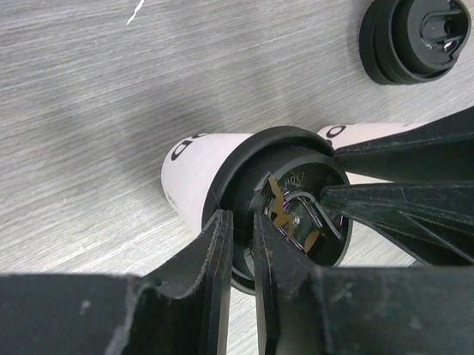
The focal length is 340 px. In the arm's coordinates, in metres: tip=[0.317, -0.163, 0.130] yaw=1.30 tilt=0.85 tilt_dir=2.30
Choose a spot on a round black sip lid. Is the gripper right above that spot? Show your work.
Round black sip lid: at (416, 27)
Going straight down, the gripper lands at: (178, 184)
Error right in the image ≈ 0.217 m
Error up in the image ≈ 0.118 m
Image right, in the arm's axes = (cos(yaw), sin(yaw)) = (cos(1.30), sin(1.30)) = (0.267, 0.964)
Image up, in the arm's axes = (-sin(yaw), cos(yaw)) = (-0.964, 0.267)
Move = error right · image right + error up · image up = 0.217 · (0.267, 0.964) + 0.118 · (-0.964, 0.267) = (-0.056, 0.241) m
New position = tip + move = (0.317, -0.163) + (-0.056, 0.241) = (0.261, 0.078) m
Distance to move = √((-0.056)² + 0.241²) = 0.247 m
Lined up (within 0.02 m)? 0.247 ≥ 0.02, so no
